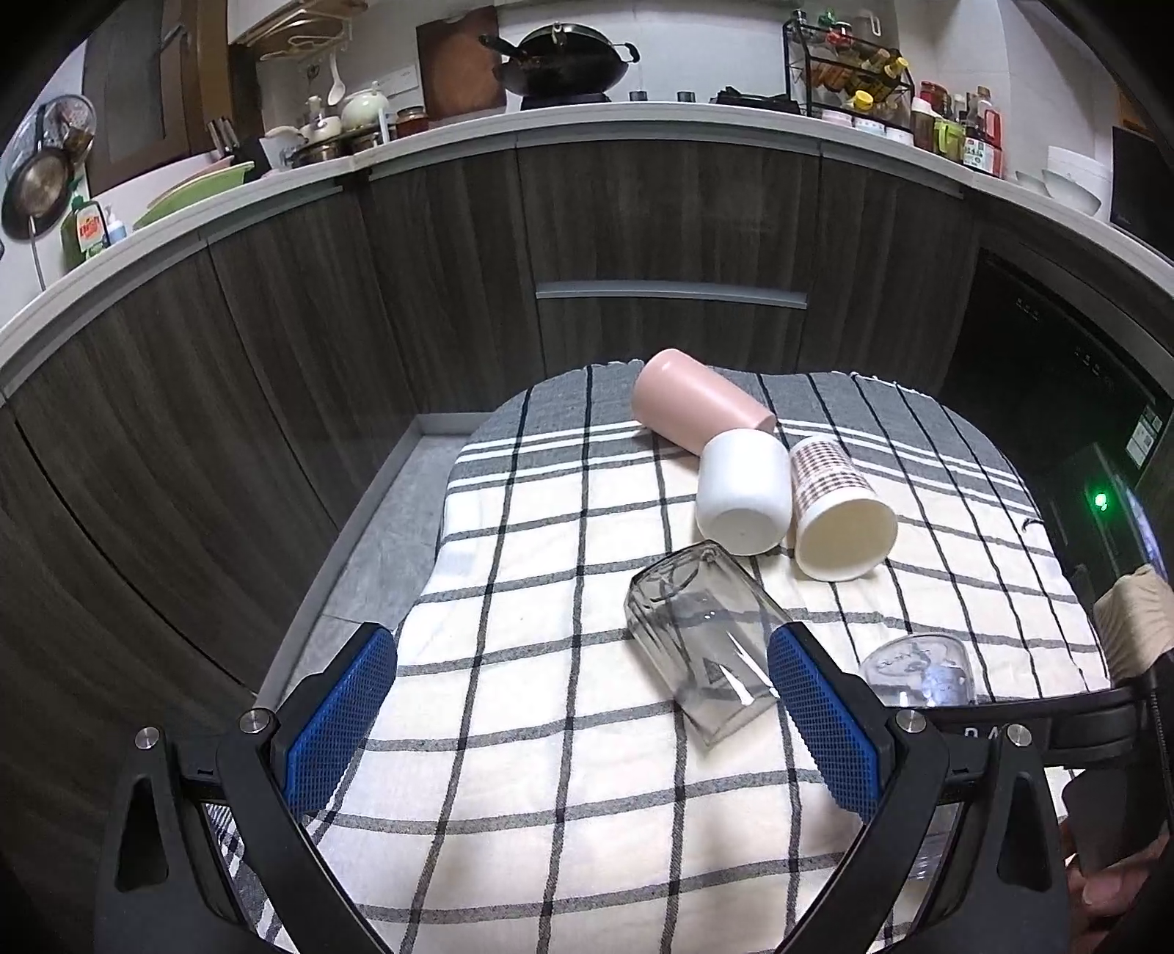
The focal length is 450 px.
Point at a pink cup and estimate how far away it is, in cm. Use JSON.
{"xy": [687, 402], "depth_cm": 33.9}
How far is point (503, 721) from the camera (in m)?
0.22
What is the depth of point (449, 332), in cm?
100.3
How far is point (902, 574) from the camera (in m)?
0.27
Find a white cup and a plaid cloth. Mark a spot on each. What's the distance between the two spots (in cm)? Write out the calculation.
White cup: at (743, 478), depth ≈ 26.8 cm
Plaid cloth: at (527, 796), depth ≈ 19.2 cm
Offset in the image plane ≈ 20.9 cm
Depth offset = 26.8 − 19.2 = 7.6 cm
Distance = √(offset in the image plane² + depth offset²) = √(20.9² + 7.6²) = 22.2 cm
